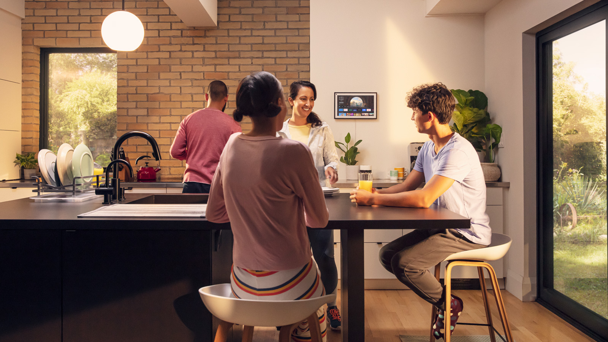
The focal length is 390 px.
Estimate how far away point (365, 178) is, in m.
1.886
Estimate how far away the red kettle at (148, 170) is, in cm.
358.8
